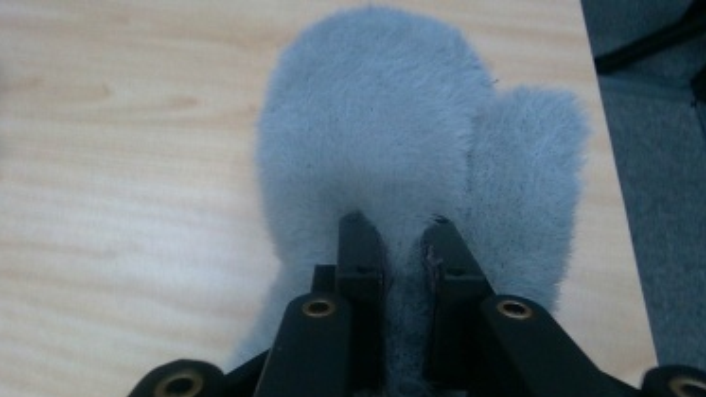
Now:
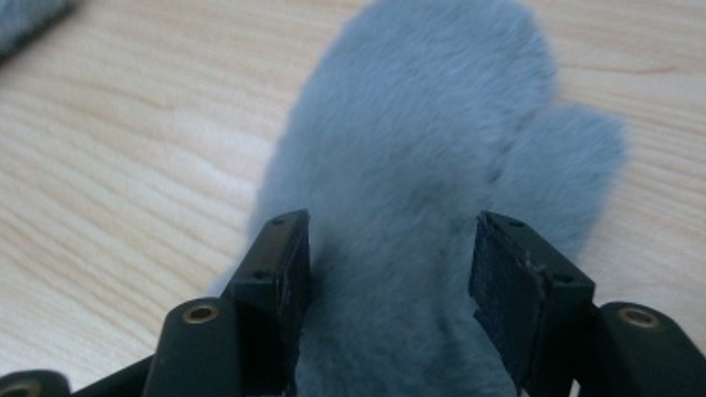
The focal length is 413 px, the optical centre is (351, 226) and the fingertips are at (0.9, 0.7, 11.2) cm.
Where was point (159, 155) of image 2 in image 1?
[112, 307]
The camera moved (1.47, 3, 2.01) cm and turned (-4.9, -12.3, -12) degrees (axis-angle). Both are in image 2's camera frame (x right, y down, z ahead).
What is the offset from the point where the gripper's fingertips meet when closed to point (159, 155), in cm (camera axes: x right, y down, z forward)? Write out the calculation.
Same point in image 1: (112, 307)
Lens distortion: small
Corrected for the turn = (112, 307) rotated by (4.9, 12.3, 12) degrees = (213, 228)
Disparity in y = 228 - 155 = 73 px
Pixels from centre = 228 - 226 = 2 px
Depth = (focal length × move down - pixels from centre × move ahead) / disparity = (413 × 3 - 2 × 2.01) / 73 = (1239 - 4.02) / 73 = 1234.98 / 73 = 16.9 cm
Right of the camera = (x - centre x) × depth / focal length = (159 - 351) × 16.9 / 413 = -7.9 cm
Down from the camera = (y - centre y) × depth / focal length = (155 - 226) × 16.9 / 413 = -2.9 cm
Offset = (right, down, depth) - fingertips = (-7.9, -2.9, 16.9) - (0.9, 0.7, 11.2) = (-8.8, -3.6, 5.7) cm
Would the fingertips close on that exact spot? no
